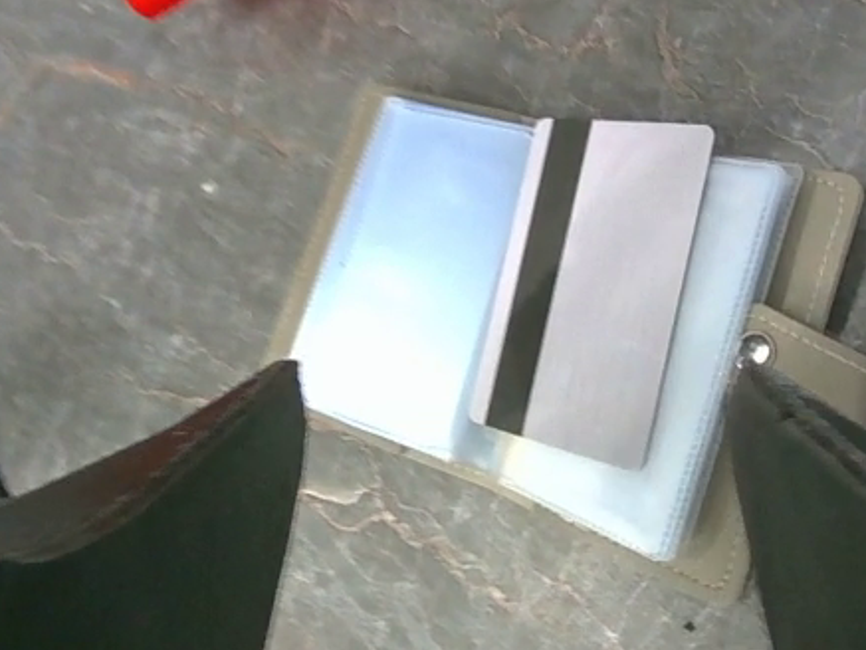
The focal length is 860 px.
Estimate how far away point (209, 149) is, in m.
0.331
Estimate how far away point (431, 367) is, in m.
0.240
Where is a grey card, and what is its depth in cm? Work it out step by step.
Pixel: (573, 361)
Endpoints: (554, 446), (624, 124)
Size in the image = sqrt((624 - 554)**2 + (446 - 124)**2) = 330 px
True size ~ 8.4 cm
Distance = focal length * true size / size in the image = 860 * 8.4 / 330 = 21.9 cm
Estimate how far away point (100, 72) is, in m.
0.380
